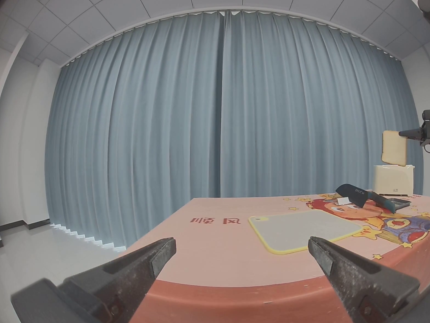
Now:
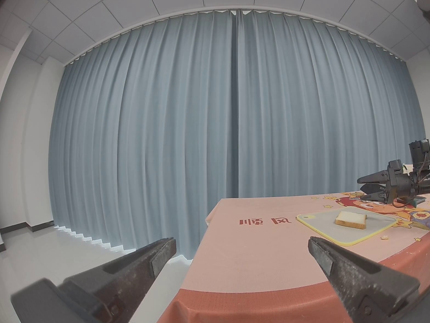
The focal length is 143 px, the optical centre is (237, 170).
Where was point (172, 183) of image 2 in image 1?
[158, 182]
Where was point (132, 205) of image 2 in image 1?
[121, 203]
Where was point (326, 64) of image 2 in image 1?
[314, 63]
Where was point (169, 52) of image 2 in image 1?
[157, 55]
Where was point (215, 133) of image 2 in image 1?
[198, 134]
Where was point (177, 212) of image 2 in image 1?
[163, 211]
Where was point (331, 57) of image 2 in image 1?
[320, 56]
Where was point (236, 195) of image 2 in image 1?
[218, 194]
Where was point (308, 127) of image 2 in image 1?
[293, 127]
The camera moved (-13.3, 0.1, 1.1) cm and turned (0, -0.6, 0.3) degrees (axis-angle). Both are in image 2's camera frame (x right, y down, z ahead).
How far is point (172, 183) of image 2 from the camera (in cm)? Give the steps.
Match in image 1: (158, 182)
Lens distortion: too large to triangulate
Depth ≈ 122.0 cm
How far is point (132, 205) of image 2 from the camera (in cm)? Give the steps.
Match in image 1: (121, 203)
Lens distortion: too large to triangulate
Depth ≈ 119.6 cm
